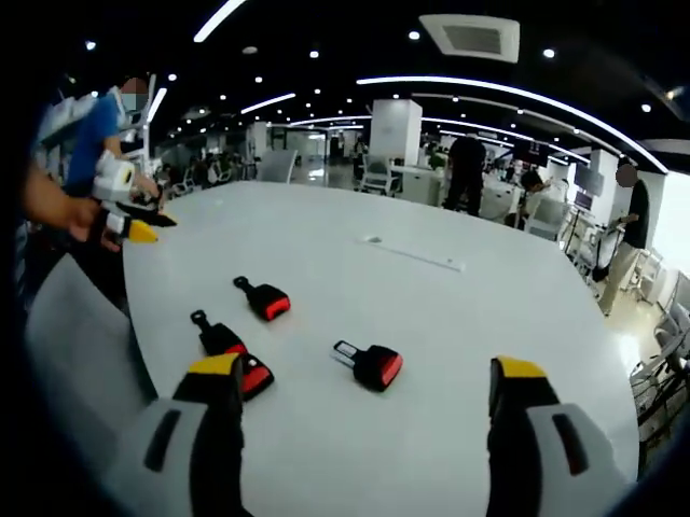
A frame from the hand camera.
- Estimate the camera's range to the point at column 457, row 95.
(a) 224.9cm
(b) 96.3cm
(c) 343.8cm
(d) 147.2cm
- (c)
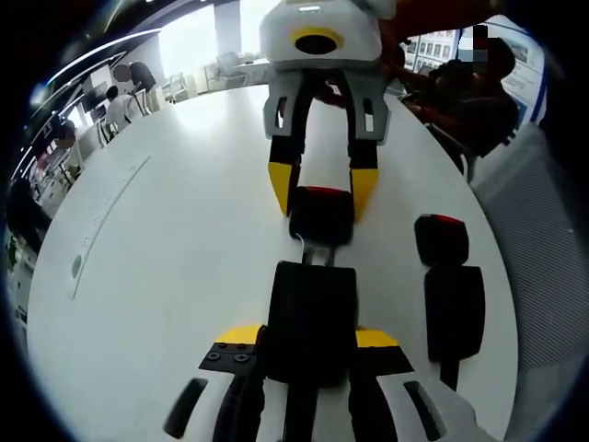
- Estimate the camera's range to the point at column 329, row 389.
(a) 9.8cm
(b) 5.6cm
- (a)
